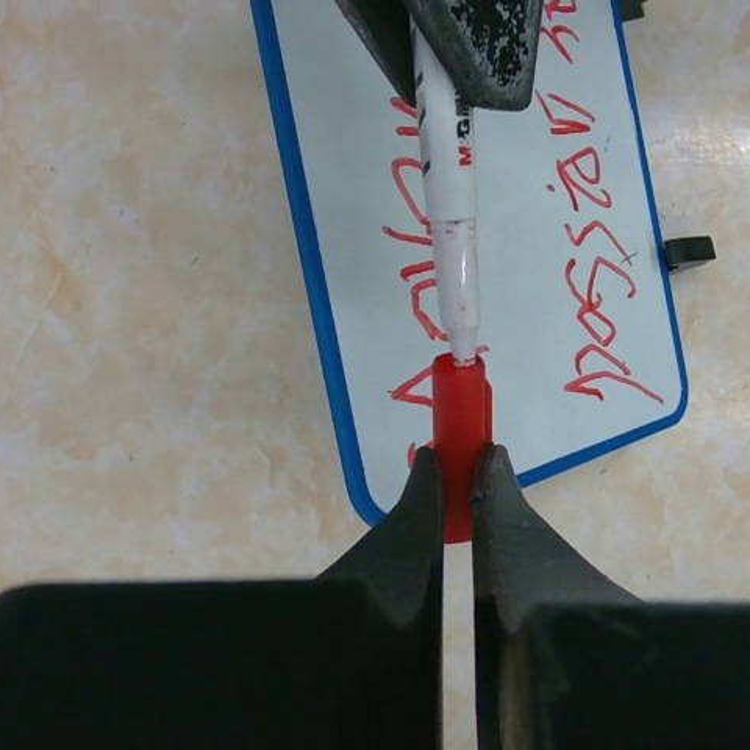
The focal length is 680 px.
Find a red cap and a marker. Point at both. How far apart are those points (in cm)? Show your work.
Red cap: at (463, 414), depth ≈ 13.7 cm
Marker: at (453, 235), depth ≈ 12.4 cm
Gap in the image plane ≈ 3.4 cm
Depth gap = 13.7 - 12.4 = 1.3 cm
Straight-line distance = √(gap in the image plane² + depth gap²) = √(3.4² + 1.3²) = 3.6 cm
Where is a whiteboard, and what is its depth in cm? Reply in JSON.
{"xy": [339, 235], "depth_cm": 22.5}
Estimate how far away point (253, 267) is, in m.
0.407
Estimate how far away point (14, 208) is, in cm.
42.4
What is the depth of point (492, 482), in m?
0.120
